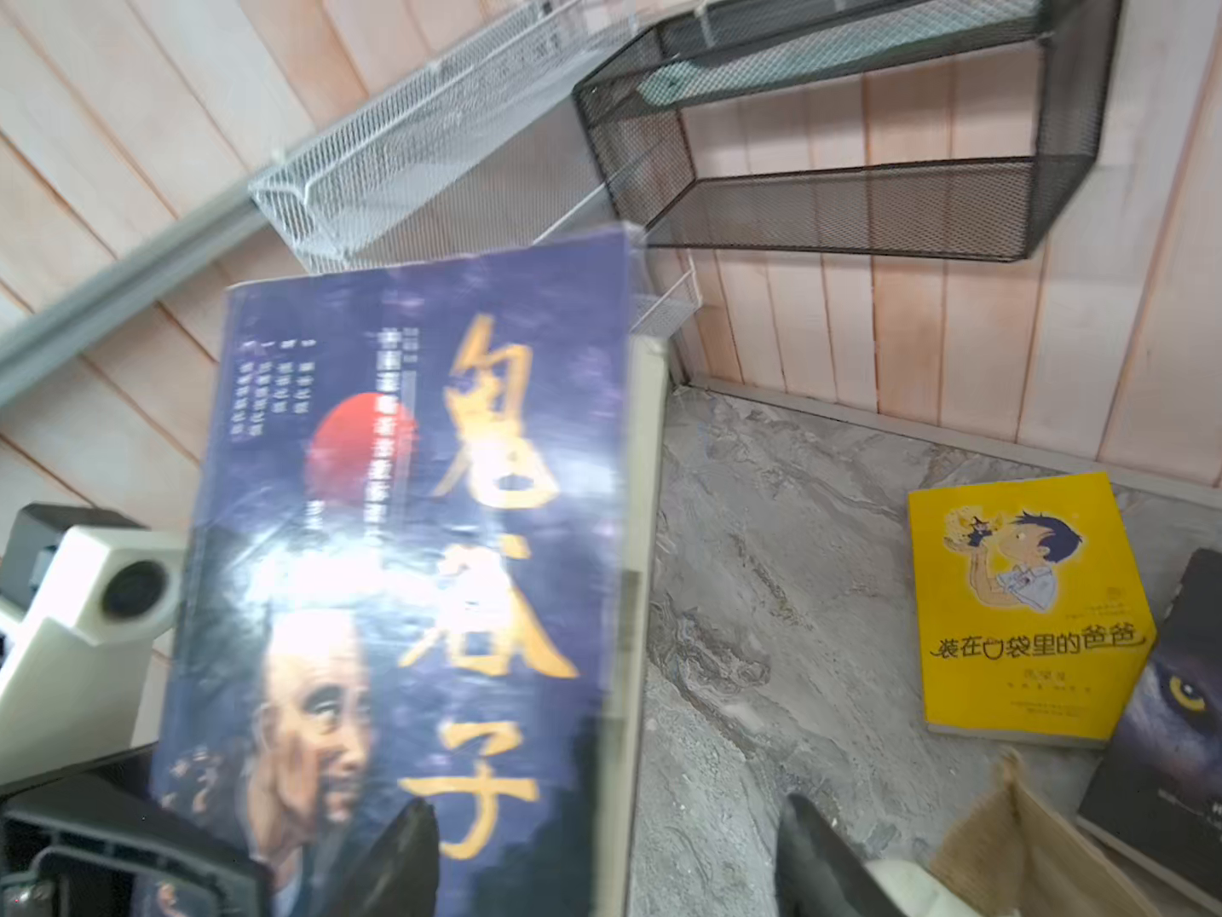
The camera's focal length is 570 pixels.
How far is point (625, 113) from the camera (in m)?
0.460
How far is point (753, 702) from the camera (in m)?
0.483
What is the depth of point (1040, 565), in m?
0.449
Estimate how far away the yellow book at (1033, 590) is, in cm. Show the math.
Actual size ~ 20.7 cm
Opposite edges: (1025, 482), (1045, 741)
Size in the image = sqrt((1045 - 1025)**2 + (741 - 482)**2) = 260 px
Distance from the camera = focal length * actual size / size in the image = 570 * 20.7 / 260 = 45.4 cm
